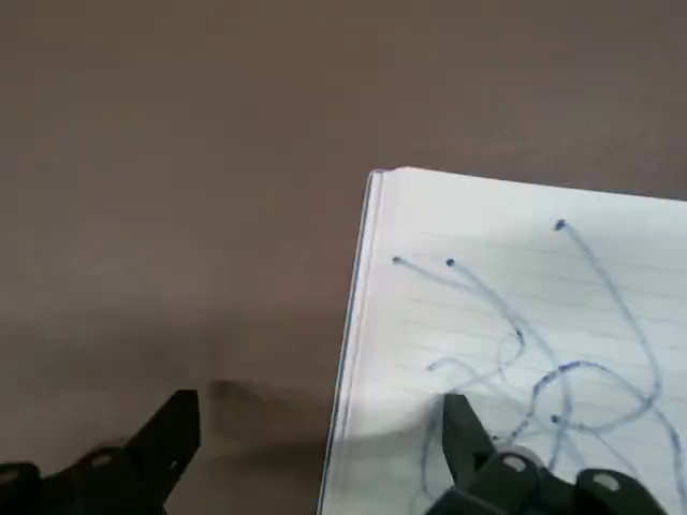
Q: Q: how far are the fingertips from the notebook seen at column 530, row 299? (in centimetres)
A: approximately 8.3 cm
